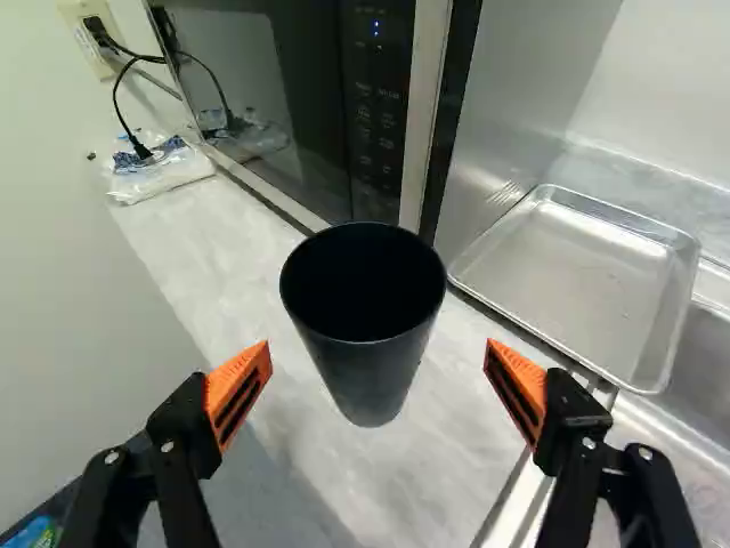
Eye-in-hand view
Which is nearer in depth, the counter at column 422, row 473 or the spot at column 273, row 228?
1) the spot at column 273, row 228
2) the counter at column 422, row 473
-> 2
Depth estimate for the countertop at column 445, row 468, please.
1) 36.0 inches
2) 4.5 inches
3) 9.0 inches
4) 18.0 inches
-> 3
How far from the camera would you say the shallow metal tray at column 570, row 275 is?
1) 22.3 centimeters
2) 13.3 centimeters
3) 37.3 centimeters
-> 3
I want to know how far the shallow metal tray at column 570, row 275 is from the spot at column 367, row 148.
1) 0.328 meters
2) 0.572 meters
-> 1
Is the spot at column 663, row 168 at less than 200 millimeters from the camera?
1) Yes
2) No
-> 2
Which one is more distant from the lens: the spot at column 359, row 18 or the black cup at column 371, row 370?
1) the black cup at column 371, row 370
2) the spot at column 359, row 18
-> 2
